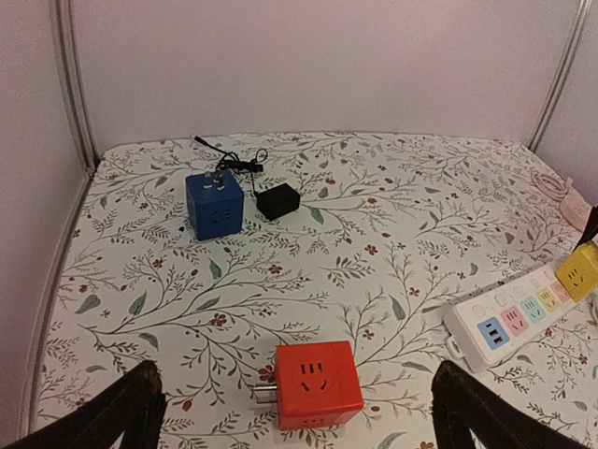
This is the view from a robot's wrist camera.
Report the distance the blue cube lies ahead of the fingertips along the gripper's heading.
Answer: 265mm
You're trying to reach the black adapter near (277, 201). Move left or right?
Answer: Left
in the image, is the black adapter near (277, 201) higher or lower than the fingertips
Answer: Higher
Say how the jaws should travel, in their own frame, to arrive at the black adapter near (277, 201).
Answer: 27mm left, 66mm down, 326mm forward
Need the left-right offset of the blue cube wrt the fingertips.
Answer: 93mm left
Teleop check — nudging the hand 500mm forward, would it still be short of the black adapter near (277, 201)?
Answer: No
